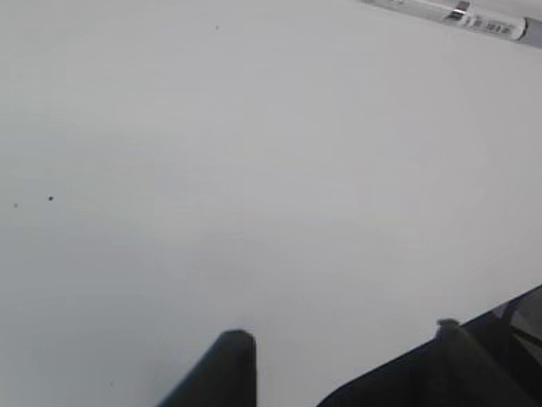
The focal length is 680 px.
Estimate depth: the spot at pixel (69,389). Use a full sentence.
From where the picture was taken, the spot at pixel (69,389) is about 29.3 cm away.
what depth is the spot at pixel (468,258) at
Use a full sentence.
The estimated depth of the spot at pixel (468,258) from the camera is 33.5 cm.
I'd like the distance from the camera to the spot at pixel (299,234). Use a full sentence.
The spot at pixel (299,234) appears at a camera distance of 31.2 cm.
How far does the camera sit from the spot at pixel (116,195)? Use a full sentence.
From where the picture was taken, the spot at pixel (116,195) is about 29.2 cm away.
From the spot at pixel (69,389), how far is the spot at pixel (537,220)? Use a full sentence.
The actual distance between the spot at pixel (69,389) and the spot at pixel (537,220) is close to 23.7 cm.
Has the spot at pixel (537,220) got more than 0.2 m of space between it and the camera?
Yes.
